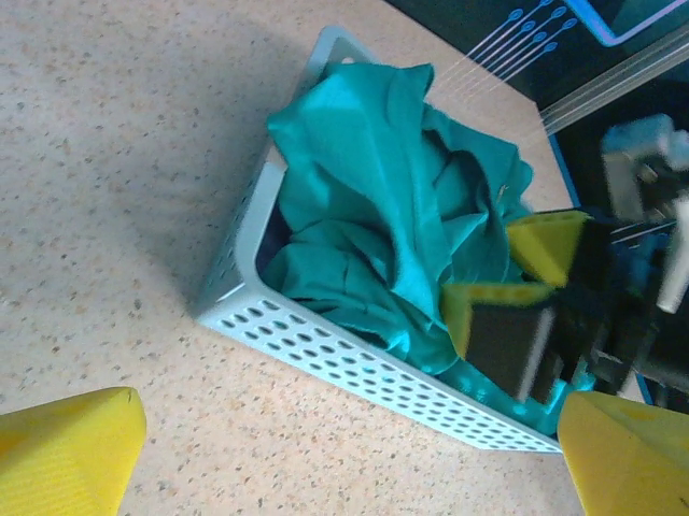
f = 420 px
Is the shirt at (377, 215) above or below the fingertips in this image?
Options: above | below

above

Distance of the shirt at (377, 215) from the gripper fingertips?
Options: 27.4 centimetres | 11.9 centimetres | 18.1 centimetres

11.9 centimetres

